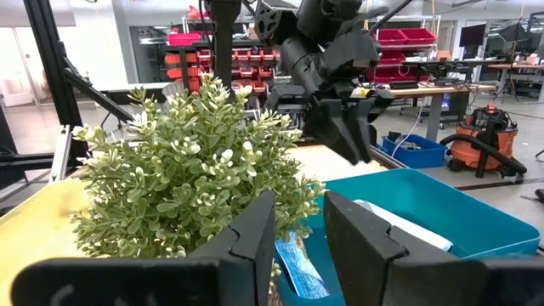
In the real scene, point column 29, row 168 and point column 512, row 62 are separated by 551.6 cm, point to point.
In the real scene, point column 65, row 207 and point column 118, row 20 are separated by 458.4 cm, point to point.
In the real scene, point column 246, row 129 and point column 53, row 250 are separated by 37.4 cm, point to point.
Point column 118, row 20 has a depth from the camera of 404.5 cm.
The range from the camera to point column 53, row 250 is 37.8 cm.
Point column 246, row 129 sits 19.2 cm from the camera.
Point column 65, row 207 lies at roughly 45.2 cm from the camera.
